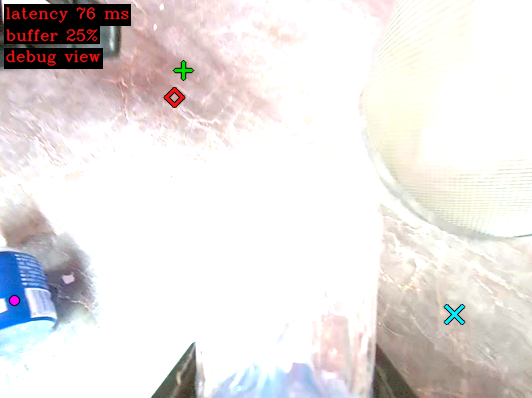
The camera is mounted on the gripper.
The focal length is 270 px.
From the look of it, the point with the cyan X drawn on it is 7.9 inches from the camera.
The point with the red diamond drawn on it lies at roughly 10.6 inches from the camera.
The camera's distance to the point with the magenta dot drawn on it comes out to 6.4 inches.
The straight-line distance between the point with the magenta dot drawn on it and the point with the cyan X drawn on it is 11.8 inches.
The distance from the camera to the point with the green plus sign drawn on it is 11.1 inches.
